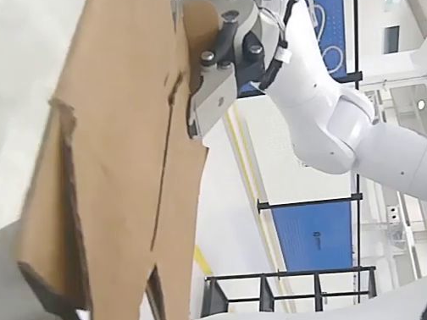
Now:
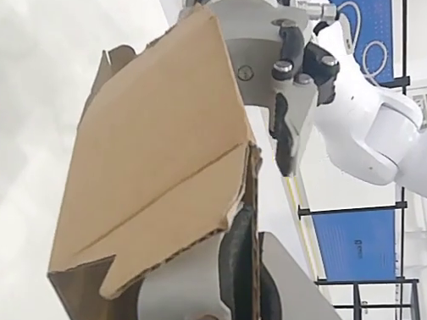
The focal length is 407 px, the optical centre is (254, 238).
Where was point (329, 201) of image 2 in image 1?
[288, 194]
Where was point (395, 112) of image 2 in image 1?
[351, 104]
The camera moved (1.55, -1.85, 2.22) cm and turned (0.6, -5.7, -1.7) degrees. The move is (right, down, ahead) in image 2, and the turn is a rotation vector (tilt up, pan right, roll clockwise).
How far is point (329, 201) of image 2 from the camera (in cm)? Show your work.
Match in image 1: (288, 194)
Lens distortion: small
With the camera's turn undone = (288, 194) rotated by (-0.6, 5.7, 1.7) degrees = (330, 199)
Parallax in y = 199 - 201 = -2 px, too small to triangulate
Estimated depth: about 441.5 cm
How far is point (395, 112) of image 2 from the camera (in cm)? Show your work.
Match in image 1: (351, 104)
Lens distortion: small
With the camera's turn undone = (351, 104) rotated by (-0.6, 5.7, 1.7) degrees = (399, 108)
Parallax in x = 399 - 395 = 4 px, too small to triangulate
Estimated depth: about 51.9 cm
